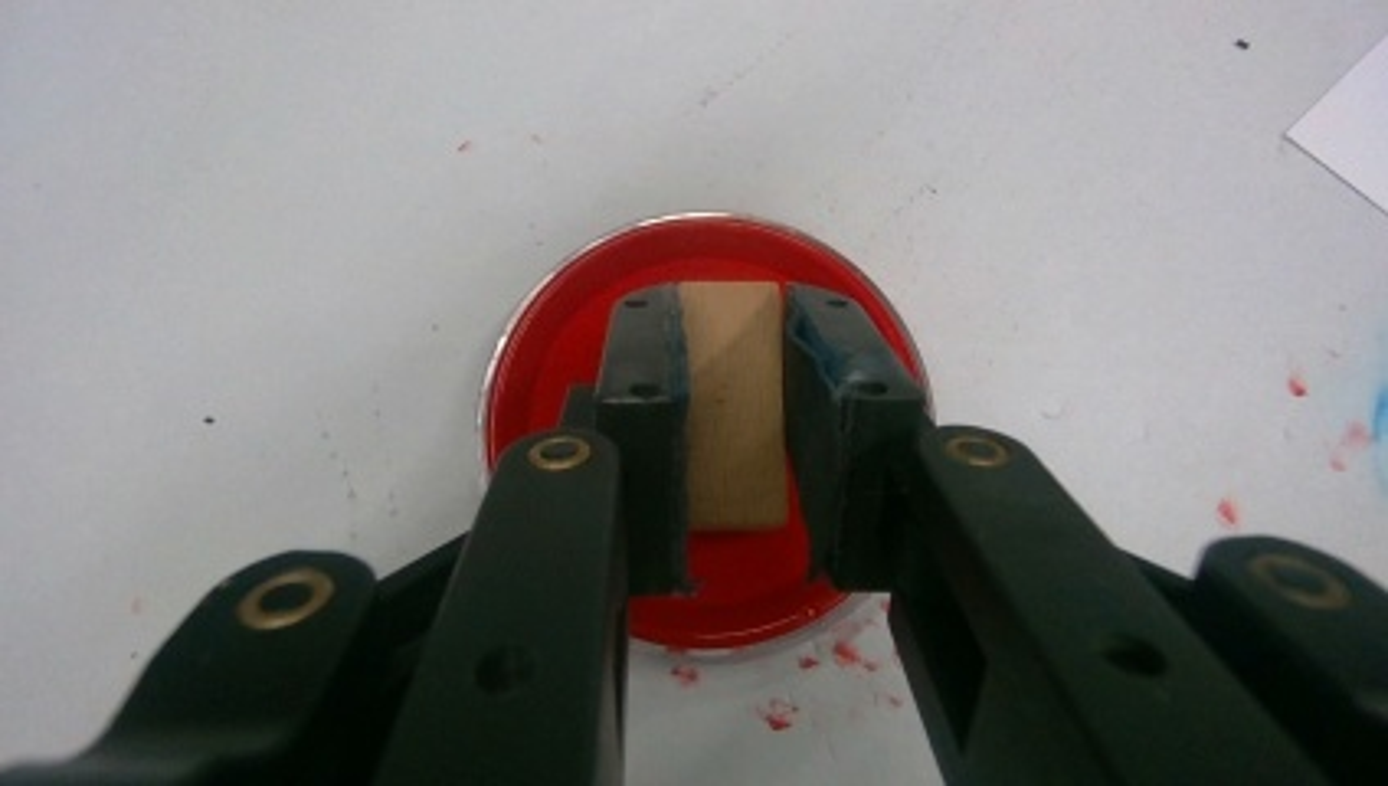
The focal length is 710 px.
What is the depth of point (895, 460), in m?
0.083
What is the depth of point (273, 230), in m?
0.149
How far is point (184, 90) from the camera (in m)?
0.158
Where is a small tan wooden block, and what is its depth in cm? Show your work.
Location: (734, 430)
Endpoints: (729, 281), (737, 527)
Size in the image = sqrt((737 - 729)^2 + (527 - 281)^2) = 246 px
Real size: about 3.7 cm
Depth = focal length * real size / size in the image = 710 * 3.7 / 246 = 10.7 cm
